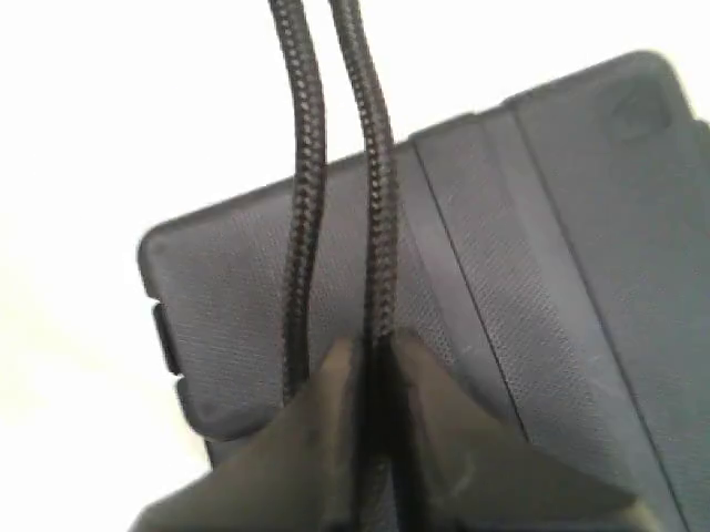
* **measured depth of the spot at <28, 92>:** 25.5 centimeters.
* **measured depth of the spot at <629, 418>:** 18.5 centimeters.
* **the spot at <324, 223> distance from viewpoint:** 18.9 centimeters.
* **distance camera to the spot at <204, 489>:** 6.3 centimeters.
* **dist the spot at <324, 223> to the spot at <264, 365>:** 5.2 centimeters.
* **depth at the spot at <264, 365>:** 18.5 centimeters.
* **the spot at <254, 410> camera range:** 18.4 centimeters.
